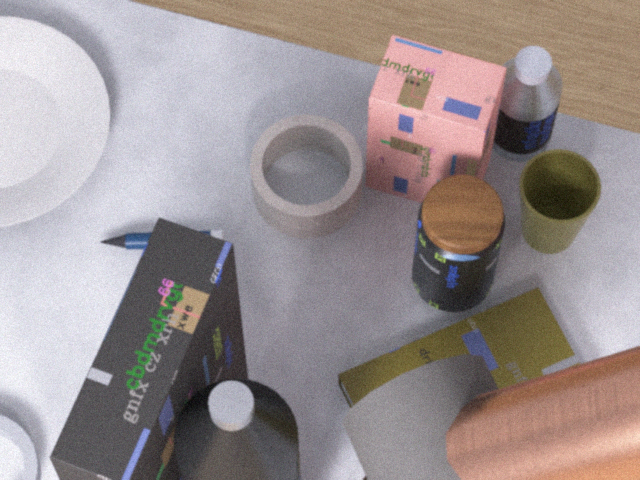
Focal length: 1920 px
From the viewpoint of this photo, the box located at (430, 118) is 1.5 metres away.
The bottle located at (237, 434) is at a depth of 1.3 metres.
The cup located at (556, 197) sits 1.7 metres from the camera.
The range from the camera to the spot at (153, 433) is 1.3 metres.
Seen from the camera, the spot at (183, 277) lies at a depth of 1.3 metres.
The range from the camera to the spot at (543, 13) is 2.5 metres.
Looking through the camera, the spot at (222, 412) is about 1.3 metres away.
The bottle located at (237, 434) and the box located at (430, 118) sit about 0.4 metres from each other.
